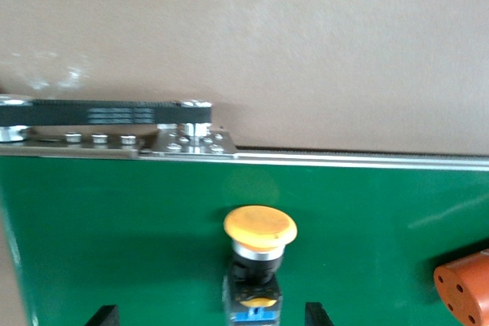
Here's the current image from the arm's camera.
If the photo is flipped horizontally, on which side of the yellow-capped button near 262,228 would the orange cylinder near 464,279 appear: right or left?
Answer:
left
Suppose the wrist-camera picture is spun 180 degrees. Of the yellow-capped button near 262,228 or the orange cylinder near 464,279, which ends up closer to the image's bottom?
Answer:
the yellow-capped button
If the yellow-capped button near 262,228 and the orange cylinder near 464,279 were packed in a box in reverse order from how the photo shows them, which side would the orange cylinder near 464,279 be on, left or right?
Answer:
left
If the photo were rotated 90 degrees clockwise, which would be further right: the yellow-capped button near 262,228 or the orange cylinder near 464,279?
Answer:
the yellow-capped button
